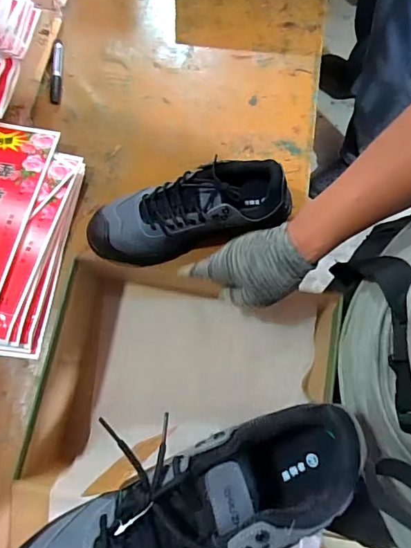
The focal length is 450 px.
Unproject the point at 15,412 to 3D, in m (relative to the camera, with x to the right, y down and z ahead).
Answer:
(-0.259, 0.188, 0.632)

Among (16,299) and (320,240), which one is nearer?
(320,240)

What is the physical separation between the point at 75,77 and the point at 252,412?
66.8 centimetres

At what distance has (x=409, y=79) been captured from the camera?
1126 millimetres

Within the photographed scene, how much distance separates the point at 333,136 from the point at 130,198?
1252mm

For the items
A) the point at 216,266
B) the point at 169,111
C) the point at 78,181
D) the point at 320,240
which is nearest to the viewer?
the point at 320,240

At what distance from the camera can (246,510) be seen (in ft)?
1.080

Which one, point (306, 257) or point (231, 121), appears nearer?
point (306, 257)

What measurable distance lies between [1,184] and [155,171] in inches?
9.34

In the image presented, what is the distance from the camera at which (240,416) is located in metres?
0.596

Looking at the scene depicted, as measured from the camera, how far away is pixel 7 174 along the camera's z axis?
0.683m

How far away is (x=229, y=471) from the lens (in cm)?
33.6

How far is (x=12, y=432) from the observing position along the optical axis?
62.5 cm

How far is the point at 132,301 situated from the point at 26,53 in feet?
1.749

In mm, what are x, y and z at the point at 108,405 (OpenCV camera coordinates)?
(-123, 168, 590)

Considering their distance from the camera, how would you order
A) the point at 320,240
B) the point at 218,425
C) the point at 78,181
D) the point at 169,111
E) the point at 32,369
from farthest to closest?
the point at 169,111 → the point at 78,181 → the point at 32,369 → the point at 218,425 → the point at 320,240

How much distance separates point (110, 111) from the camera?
792mm

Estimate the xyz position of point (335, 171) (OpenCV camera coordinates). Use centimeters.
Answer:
(43.9, -34.8, 147.8)

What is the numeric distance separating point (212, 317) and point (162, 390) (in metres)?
0.116

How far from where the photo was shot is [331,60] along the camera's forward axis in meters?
1.580

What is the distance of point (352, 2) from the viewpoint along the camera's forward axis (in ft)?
5.632

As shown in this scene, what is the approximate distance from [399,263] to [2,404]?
54.7cm

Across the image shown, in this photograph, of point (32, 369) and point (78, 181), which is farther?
point (78, 181)
